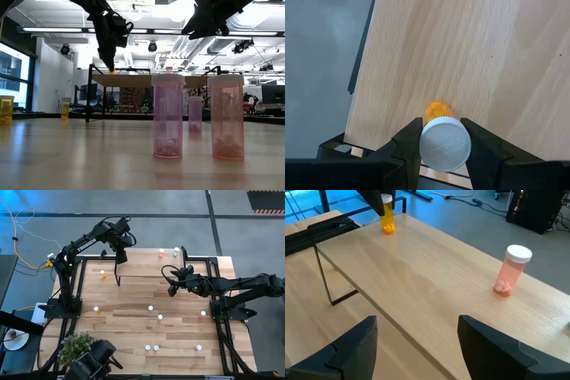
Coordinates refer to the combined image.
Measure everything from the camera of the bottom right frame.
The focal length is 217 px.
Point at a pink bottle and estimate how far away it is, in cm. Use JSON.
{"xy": [511, 270], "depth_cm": 25.2}
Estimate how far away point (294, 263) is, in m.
0.565
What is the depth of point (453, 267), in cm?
31.9
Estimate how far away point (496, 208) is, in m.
2.806
